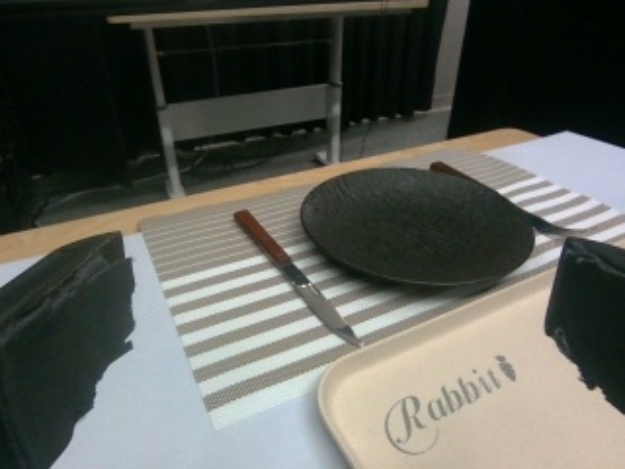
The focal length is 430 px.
Q: The surface at (329, 96) vs the knife near (301, 280), which is nearer the lens? Tell me briefly.
A: Should be the knife near (301, 280).
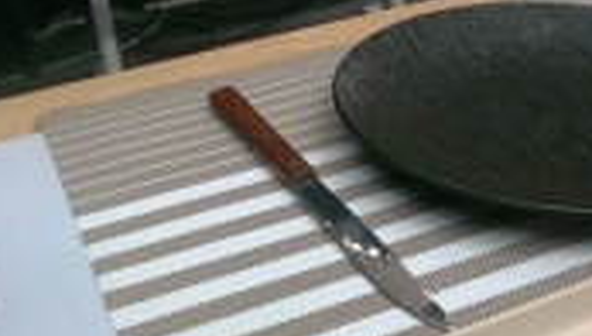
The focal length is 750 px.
Q: The wooden-handled knife near (319, 200) vs the plate near (566, 108), which is nearer the lens? Tell me briefly.
A: Should be the wooden-handled knife.
